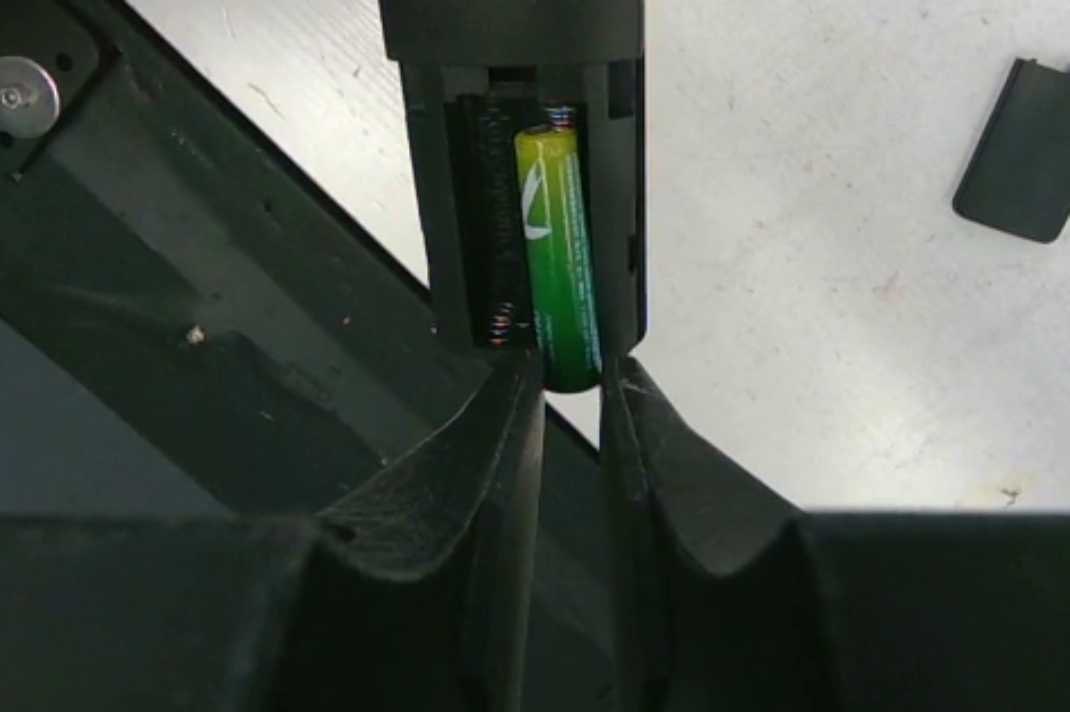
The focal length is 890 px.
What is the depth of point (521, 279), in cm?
15.2
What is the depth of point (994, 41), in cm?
29.3
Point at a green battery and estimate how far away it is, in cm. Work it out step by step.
Location: (548, 154)
Endpoints: (527, 263), (590, 256)
Size in pixels = sqrt((590 - 527)^2 + (263 - 256)^2) = 63 px
Physical size: about 1.0 cm
Depth = focal length * physical size / size in pixels = 890 * 1.0 / 63 = 14.1 cm
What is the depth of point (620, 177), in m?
0.139
